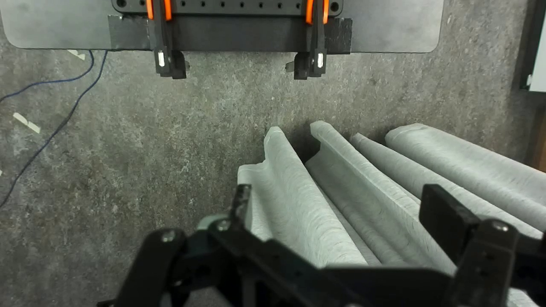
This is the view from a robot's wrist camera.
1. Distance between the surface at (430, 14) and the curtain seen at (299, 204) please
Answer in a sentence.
The estimated distance from the curtain seen at (299, 204) to the surface at (430, 14) is 1.5 ft.
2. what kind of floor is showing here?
It's a mottled grey floor with some scuffs and bits of tape on it.
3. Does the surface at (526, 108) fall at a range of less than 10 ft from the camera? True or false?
true
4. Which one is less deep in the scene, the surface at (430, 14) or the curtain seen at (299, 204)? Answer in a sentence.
Between the surface at (430, 14) and the curtain seen at (299, 204), the one closer to the camera is the surface at (430, 14).
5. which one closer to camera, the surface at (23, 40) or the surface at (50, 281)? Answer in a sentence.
Between the surface at (23, 40) and the surface at (50, 281), the one more in the foreground is the surface at (23, 40).
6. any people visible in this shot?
No, nobody in view.
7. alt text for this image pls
Wrist-camera view of pale grey draped fabric below a dark tabletop edge with two orange-and-black clamps.
